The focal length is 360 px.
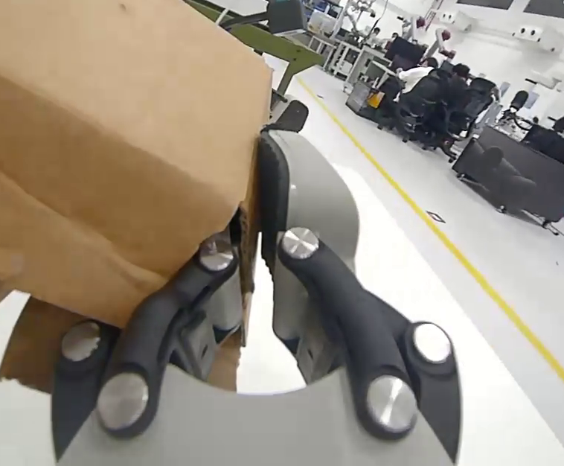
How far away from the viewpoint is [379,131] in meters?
4.405

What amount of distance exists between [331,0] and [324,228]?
5.640 meters

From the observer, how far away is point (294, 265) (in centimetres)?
8.5

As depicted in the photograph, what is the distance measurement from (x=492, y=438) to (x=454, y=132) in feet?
12.246

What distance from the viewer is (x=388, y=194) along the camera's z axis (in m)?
2.791

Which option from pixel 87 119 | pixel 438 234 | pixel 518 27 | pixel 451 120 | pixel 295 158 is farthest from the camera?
pixel 518 27

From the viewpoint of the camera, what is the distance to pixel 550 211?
12.574ft

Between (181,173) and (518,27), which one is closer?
(181,173)

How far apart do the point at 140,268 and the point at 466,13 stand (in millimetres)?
8043

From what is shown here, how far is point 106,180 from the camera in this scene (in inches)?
2.96

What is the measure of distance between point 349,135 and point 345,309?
3.852m

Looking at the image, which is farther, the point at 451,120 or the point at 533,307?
the point at 451,120

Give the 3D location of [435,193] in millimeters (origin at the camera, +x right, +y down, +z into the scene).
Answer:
(1391, -352, 3344)

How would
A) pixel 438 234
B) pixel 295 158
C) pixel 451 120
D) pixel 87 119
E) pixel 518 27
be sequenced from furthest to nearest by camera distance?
pixel 518 27
pixel 451 120
pixel 438 234
pixel 295 158
pixel 87 119

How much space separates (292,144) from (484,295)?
2315 millimetres

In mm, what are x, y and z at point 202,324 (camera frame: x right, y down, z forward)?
(-19, 21, 87)

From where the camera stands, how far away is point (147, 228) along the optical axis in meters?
0.082

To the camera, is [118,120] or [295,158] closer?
[118,120]

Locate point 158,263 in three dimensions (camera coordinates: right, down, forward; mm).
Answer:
(-29, 7, 85)

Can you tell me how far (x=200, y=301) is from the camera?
8.3cm

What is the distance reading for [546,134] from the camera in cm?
314.9

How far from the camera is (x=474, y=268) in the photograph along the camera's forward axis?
236.6cm

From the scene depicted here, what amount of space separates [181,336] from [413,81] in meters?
3.795
